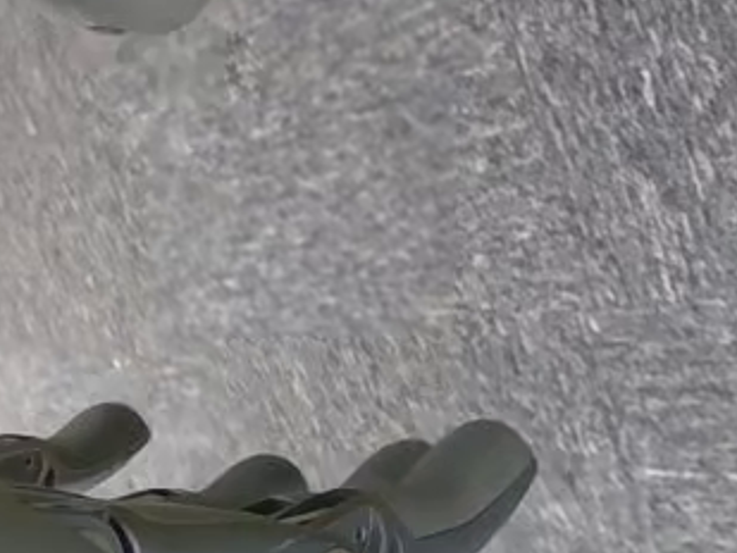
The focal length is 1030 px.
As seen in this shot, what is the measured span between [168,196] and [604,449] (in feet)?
1.733

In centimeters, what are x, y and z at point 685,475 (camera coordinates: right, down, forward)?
(23.2, 14.8, 79.1)

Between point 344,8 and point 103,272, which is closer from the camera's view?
point 344,8

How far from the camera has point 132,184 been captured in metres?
1.130

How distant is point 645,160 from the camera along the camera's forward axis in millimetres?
721

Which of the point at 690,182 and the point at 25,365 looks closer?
the point at 690,182

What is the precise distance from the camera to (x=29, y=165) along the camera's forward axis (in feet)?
4.137

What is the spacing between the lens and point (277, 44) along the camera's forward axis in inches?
35.69

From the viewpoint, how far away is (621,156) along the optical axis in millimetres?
731

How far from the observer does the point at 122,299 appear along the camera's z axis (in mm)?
1226

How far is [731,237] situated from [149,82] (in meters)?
0.599

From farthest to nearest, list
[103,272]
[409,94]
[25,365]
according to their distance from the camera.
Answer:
1. [25,365]
2. [103,272]
3. [409,94]

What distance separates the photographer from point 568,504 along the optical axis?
875mm

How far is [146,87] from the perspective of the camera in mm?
1052

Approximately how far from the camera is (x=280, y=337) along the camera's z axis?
3.448ft

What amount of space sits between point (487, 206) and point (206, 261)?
37.8 cm

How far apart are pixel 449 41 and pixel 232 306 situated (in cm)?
41.7

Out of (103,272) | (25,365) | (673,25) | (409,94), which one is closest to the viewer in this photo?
(673,25)

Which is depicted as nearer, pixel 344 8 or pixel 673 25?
pixel 673 25

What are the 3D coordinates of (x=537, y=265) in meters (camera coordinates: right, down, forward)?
(0.126, -0.008, 0.811)

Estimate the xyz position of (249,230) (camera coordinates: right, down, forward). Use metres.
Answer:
(-0.122, -0.046, 1.025)

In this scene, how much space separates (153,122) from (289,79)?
0.218m

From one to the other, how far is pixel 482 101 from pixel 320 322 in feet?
1.001
